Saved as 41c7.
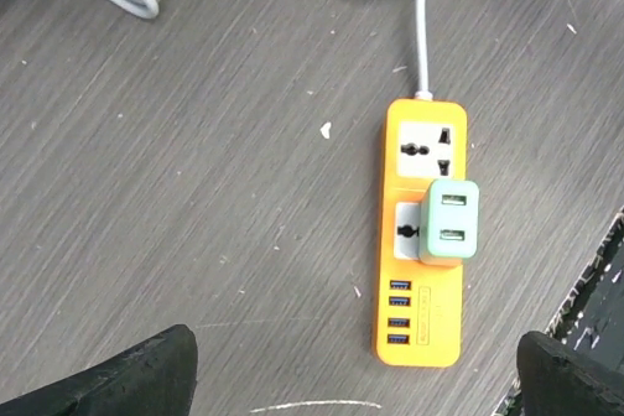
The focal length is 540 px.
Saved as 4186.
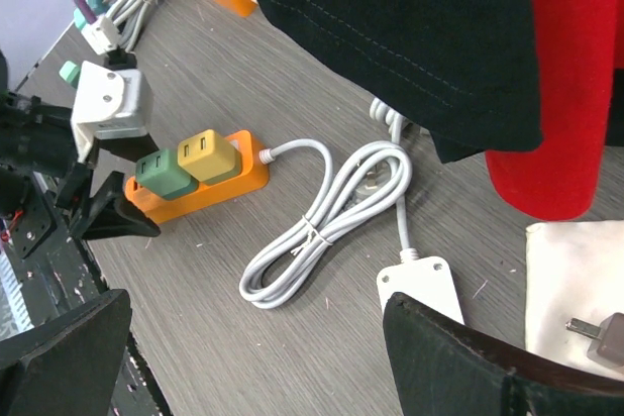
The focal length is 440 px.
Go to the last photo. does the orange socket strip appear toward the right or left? left
